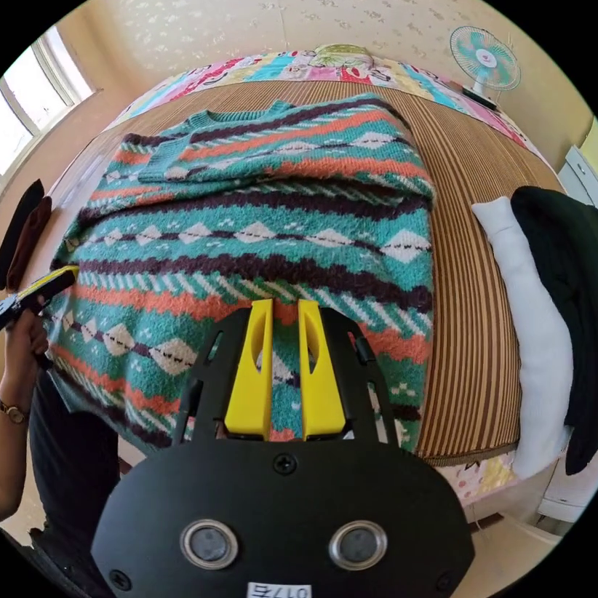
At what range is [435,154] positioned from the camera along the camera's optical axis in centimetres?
23.3

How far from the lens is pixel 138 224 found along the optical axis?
0.211m

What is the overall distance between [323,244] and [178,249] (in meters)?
0.148

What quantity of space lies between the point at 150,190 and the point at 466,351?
41.6cm

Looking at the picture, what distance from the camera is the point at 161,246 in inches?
7.71

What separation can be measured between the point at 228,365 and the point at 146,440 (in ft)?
0.496

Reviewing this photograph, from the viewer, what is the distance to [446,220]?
19.5 cm

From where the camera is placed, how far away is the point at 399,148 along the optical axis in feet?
0.526

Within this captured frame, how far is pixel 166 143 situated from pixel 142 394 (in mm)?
378

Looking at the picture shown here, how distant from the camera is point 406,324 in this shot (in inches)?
5.61

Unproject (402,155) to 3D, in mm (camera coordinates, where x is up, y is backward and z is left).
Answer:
(141, -159, -103)

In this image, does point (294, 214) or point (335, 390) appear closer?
point (335, 390)

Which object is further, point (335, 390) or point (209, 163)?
point (209, 163)

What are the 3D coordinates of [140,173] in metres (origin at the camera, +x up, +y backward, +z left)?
(0.203, -0.226, 0.246)

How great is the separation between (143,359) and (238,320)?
120 mm

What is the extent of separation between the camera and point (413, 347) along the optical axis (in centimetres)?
13.5

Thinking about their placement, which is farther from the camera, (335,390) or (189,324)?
(189,324)

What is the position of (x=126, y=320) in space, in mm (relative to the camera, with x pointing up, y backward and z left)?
(-20, -159, 172)

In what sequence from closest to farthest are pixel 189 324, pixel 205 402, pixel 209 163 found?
1. pixel 205 402
2. pixel 189 324
3. pixel 209 163

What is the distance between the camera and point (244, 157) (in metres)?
0.204

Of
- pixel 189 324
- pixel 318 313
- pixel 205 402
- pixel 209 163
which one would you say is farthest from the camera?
pixel 209 163

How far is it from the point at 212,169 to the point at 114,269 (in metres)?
0.172

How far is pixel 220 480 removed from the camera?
0.036 metres
